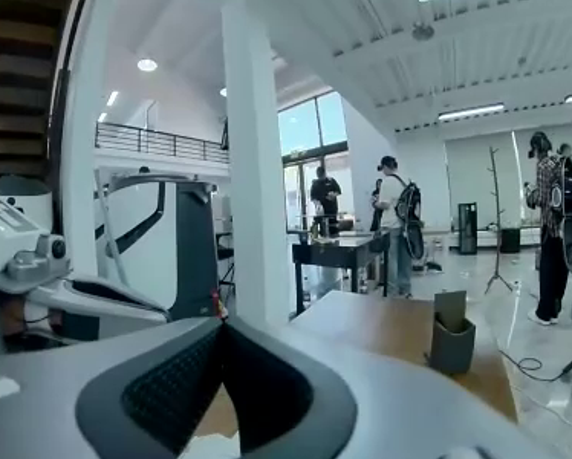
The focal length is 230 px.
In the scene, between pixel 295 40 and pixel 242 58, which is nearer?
pixel 242 58

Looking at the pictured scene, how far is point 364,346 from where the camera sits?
60.2 cm

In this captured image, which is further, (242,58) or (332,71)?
(332,71)

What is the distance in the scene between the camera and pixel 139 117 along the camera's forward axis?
5.426m

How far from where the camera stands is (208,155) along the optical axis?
720.5 centimetres

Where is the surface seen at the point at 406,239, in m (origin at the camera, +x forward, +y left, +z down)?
(2.672, -1.389, 0.130)

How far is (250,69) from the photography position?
1136 mm

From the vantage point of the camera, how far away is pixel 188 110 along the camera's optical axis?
20.278 feet

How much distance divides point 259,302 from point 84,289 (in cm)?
115.4

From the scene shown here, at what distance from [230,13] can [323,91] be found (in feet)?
19.262

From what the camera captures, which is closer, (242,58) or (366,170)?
(242,58)

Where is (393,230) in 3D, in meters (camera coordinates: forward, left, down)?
(2.764, -1.281, 0.023)

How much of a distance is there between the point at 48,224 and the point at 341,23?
3.071 meters

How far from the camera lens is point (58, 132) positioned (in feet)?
4.989

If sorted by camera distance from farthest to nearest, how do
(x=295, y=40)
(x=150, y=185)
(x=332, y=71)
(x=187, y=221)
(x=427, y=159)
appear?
(x=427, y=159) → (x=332, y=71) → (x=295, y=40) → (x=187, y=221) → (x=150, y=185)

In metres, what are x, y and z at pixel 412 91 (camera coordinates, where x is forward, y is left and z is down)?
(3.312, -2.154, -2.131)

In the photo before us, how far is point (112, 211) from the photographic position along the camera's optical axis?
1.057 m

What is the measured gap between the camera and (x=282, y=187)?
1.328m

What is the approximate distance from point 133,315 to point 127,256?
46.46 inches

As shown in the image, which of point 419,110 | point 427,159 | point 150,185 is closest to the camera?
point 150,185

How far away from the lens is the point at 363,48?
7.215ft

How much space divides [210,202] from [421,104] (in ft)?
13.757

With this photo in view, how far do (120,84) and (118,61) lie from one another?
639 mm
